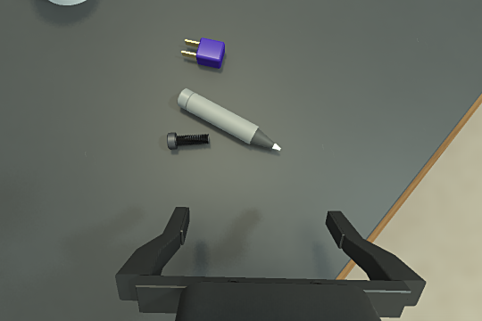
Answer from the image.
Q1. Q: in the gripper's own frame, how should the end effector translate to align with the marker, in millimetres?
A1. left: 24, up: 44

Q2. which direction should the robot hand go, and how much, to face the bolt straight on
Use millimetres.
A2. left: 58, up: 25

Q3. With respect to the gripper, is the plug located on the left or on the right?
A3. left

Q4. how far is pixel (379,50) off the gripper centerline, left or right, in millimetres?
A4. right: 136

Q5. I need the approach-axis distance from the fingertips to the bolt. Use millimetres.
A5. 79

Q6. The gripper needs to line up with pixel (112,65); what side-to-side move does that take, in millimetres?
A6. left: 137

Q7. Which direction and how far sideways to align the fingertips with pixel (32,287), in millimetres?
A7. left: 184

